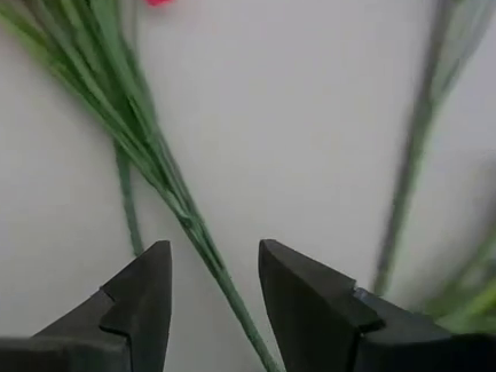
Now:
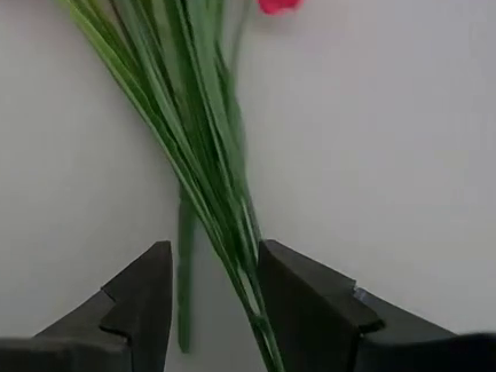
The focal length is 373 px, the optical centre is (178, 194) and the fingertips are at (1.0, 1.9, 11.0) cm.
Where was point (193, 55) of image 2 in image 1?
[104, 45]
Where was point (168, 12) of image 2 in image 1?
[79, 13]
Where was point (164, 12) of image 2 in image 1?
[75, 13]
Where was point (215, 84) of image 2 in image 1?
[126, 64]
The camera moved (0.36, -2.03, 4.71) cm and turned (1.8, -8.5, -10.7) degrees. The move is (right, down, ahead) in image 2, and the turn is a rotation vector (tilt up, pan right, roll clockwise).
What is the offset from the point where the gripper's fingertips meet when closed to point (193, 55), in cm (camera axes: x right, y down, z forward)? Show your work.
In image 1: (104, 45)
Lens distortion: small
With the camera's turn undone = (104, 45) rotated by (-1.8, 8.5, 10.7) degrees = (187, 54)
Shift in x = 187 - 193 = -6 px, too small to triangulate
Depth by eye ≈ 13.8 cm
Right of the camera = (x - centre x) × depth / focal length = (193 - 178) × 13.8 / 373 = 0.6 cm
Down from the camera = (y - centre y) × depth / focal length = (55 - 194) × 13.8 / 373 = -5.1 cm
From the fingertips = (right, down, depth) - fingertips = (0.6, -5.1, 13.8) - (1.0, 1.9, 11.0) = (-0.4, -7.0, 2.8) cm
Is that point where the fingertips would close? no
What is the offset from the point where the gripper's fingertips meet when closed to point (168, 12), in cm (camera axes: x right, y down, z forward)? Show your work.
In image 1: (79, 13)
Lens distortion: small
With the camera's turn undone = (79, 13) rotated by (-1.8, 8.5, 10.7) degrees = (170, 21)
Shift in y = 21 - 12 = 9 px, too small to triangulate
Depth by eye ≈ 14.1 cm
Right of the camera = (x - centre x) × depth / focal length = (168 - 178) × 14.1 / 373 = -0.4 cm
Down from the camera = (y - centre y) × depth / focal length = (12 - 194) × 14.1 / 373 = -6.9 cm
From the fingertips = (right, down, depth) - fingertips = (-0.4, -6.9, 14.1) - (1.0, 1.9, 11.0) = (-1.4, -8.8, 3.1) cm
Is that point where the fingertips would close? no
